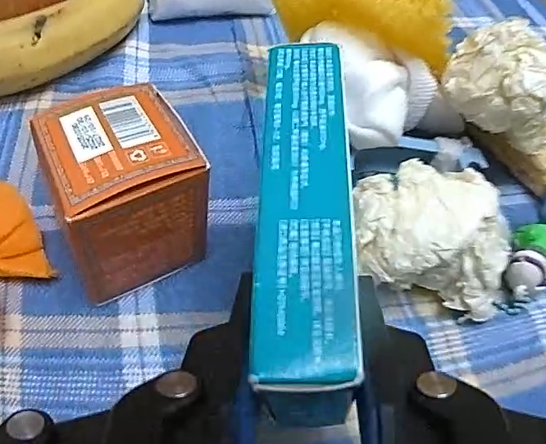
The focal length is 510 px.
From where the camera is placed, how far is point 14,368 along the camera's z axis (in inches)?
5.66

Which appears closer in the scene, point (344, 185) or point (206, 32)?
point (344, 185)

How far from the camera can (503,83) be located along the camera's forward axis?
180 millimetres

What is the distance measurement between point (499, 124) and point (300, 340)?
149mm

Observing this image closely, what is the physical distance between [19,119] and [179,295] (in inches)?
4.49

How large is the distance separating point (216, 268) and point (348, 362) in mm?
100

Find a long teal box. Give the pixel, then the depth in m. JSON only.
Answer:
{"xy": [306, 208], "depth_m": 0.099}

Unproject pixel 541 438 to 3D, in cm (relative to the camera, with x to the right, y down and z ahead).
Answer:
(4.3, 3.7, 6.9)

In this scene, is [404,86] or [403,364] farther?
[404,86]

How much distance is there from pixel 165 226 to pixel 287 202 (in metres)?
0.060

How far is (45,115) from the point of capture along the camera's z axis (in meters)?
0.143

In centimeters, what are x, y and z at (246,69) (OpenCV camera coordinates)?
(-1.4, -7.6, 24.4)

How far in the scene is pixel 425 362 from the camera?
0.087 metres

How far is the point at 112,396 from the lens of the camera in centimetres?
14.5

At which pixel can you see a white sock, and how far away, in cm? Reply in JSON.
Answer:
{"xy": [386, 93], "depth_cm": 18.6}

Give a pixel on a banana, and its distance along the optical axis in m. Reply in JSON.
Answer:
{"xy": [17, 52], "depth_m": 0.193}

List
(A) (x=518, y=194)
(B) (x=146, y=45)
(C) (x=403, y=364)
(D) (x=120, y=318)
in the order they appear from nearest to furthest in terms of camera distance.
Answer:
(C) (x=403, y=364)
(D) (x=120, y=318)
(A) (x=518, y=194)
(B) (x=146, y=45)

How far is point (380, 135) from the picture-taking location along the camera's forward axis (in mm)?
185

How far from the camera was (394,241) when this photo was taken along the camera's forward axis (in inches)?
5.96

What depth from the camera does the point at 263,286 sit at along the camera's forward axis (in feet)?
0.301

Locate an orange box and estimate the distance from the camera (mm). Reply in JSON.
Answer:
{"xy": [124, 184], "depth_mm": 130}
